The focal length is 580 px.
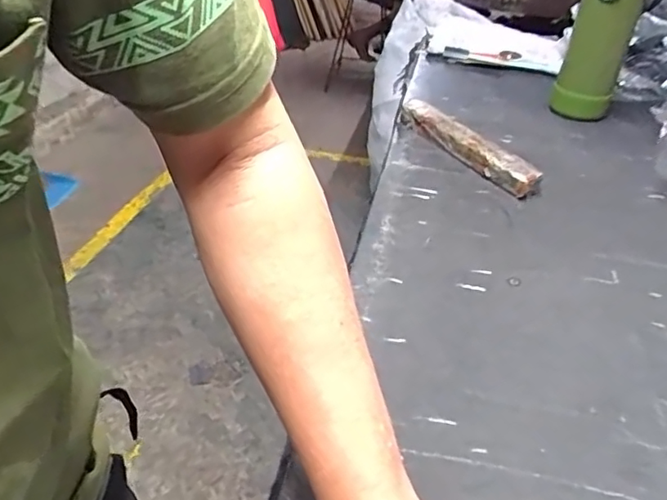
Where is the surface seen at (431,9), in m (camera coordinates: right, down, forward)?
(0.308, -0.759, 1.818)

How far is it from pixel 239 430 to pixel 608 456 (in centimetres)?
118.2

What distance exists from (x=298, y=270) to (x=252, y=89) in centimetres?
9.9

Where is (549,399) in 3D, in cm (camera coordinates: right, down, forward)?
(17.1, 11.8, 45.6)

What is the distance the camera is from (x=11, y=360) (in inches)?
10.35

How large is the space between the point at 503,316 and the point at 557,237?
0.192 m

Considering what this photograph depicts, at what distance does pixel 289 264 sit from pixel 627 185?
657 mm

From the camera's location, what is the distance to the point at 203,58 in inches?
10.74

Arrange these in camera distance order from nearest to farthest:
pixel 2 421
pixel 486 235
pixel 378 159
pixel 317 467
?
pixel 2 421 < pixel 317 467 < pixel 486 235 < pixel 378 159

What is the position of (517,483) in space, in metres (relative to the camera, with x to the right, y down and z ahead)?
(0.124, 0.158, 0.390)

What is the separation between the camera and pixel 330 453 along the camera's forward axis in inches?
11.69

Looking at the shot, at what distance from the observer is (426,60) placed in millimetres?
1205

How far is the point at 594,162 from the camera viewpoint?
2.881 feet

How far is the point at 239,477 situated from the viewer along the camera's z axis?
1.339 m

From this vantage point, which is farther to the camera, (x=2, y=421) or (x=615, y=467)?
(x=615, y=467)

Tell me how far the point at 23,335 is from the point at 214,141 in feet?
0.444

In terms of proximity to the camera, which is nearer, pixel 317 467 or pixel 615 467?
pixel 317 467

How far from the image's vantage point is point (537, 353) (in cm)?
50.0

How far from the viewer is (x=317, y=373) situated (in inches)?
12.13

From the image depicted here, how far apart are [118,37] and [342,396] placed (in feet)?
0.677

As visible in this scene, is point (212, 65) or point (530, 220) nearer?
point (212, 65)

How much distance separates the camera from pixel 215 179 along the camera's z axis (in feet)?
1.057

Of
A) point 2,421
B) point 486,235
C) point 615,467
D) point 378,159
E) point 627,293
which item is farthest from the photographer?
point 378,159
